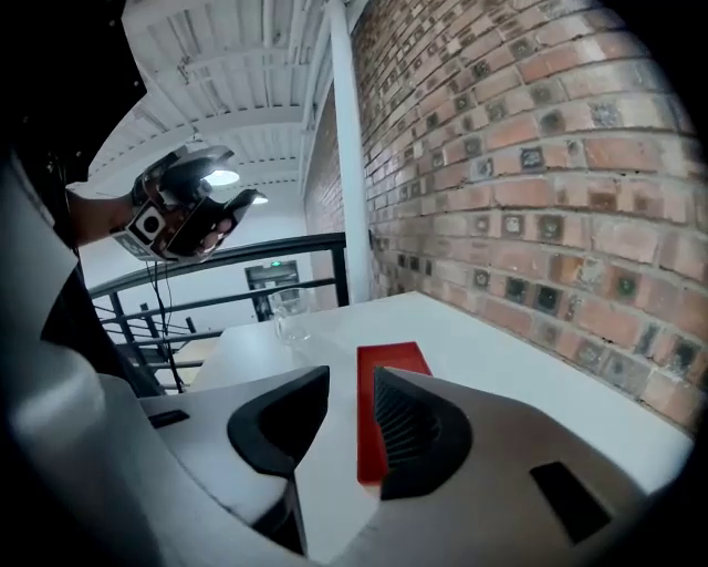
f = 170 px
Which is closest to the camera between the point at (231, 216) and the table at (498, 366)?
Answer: the point at (231, 216)
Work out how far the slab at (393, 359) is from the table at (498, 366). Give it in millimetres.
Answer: approx. 183 mm
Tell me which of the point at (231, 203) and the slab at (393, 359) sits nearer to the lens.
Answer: the point at (231, 203)
